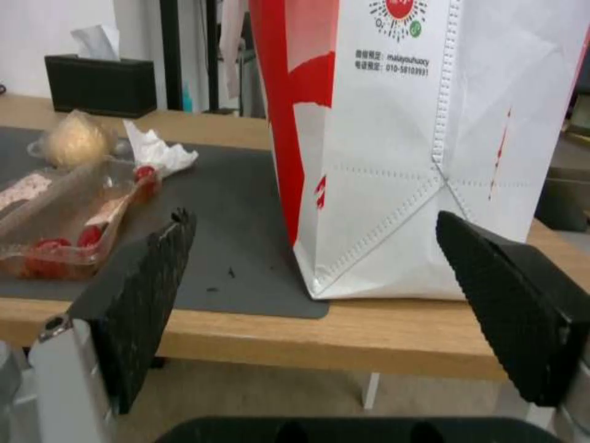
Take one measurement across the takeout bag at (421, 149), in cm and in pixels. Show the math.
True size ≈ 25.4 cm
Endpoints: (273, 149), (553, 149)
Apparent size = 553 − 273 = 280 px
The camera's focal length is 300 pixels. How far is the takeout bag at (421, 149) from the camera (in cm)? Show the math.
Distance = focal length × true size ÷ apparent size = 300 × 25.4 ÷ 280 = 27.2 cm
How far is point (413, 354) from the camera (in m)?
0.269
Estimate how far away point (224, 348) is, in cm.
25.7
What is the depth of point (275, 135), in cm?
30.0
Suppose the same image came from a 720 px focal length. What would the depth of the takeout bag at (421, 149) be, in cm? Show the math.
Distance = focal length × true size ÷ apparent size = 720 × 25.4 ÷ 280 = 65.3 cm
